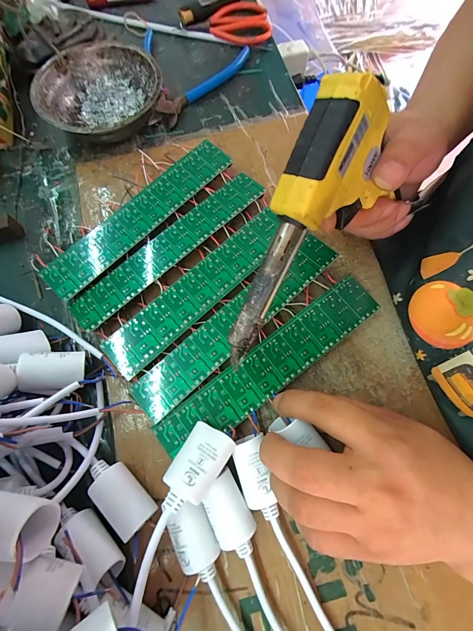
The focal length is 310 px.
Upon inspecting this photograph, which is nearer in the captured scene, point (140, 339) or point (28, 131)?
point (140, 339)

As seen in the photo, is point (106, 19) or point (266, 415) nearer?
point (266, 415)

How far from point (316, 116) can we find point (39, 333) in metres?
0.260

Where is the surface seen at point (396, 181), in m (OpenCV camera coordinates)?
(0.101, -0.084, 0.192)

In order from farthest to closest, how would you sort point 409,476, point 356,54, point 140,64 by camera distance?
point 356,54
point 140,64
point 409,476

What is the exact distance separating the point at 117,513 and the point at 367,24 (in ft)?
7.784

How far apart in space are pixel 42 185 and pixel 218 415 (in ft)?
0.969

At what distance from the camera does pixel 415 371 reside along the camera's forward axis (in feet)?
0.822

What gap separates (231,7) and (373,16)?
6.470ft

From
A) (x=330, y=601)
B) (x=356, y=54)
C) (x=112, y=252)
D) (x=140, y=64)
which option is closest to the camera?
(x=330, y=601)

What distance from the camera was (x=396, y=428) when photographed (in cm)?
17.5

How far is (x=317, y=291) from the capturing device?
272 mm

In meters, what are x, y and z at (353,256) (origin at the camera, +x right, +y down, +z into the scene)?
(0.109, -0.055, 0.284)

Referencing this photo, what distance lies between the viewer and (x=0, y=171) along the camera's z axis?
1.064ft

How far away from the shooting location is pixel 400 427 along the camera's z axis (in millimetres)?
177

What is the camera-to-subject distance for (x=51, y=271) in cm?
26.2

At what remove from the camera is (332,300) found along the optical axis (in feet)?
0.842

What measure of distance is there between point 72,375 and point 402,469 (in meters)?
0.227

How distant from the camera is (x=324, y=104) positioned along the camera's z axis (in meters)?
0.165

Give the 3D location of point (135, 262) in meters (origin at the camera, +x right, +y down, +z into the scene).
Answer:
(-0.089, -0.046, 0.268)

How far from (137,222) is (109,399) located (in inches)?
6.19

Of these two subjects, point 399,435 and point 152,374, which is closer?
point 399,435

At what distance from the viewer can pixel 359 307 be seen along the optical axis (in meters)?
0.254
